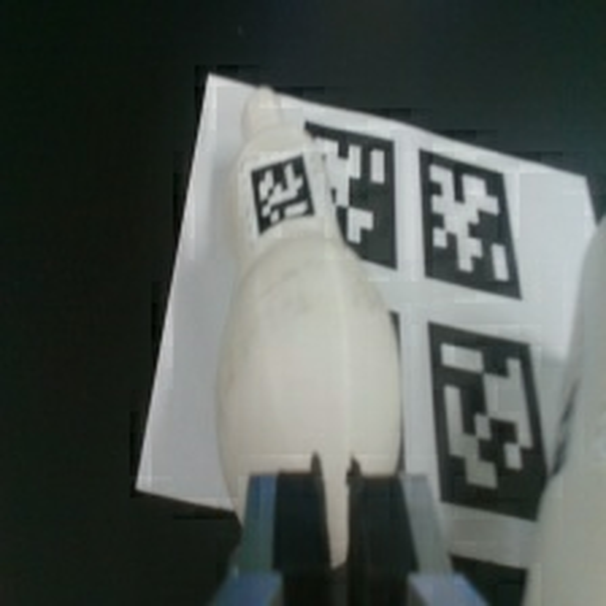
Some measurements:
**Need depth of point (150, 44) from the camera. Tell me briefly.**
Estimated at 0.231 m.

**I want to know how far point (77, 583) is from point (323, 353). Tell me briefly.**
I'd say 0.094 m.

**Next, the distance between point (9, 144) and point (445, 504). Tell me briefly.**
My estimate is 0.209 m.

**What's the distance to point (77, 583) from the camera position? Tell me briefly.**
It's 0.140 m away.

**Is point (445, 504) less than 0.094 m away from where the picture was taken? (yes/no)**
no

